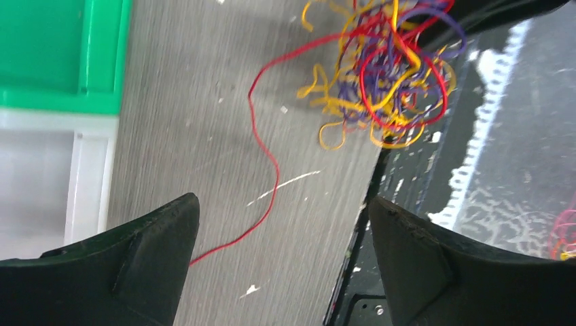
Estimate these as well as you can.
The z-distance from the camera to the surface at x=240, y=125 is 0.265 m.
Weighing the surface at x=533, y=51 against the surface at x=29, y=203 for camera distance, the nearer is the surface at x=29, y=203.
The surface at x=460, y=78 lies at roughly 0.319 m from the camera.
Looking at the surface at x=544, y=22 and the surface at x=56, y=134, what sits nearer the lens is the surface at x=56, y=134.
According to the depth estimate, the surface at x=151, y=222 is 0.102 m from the camera.
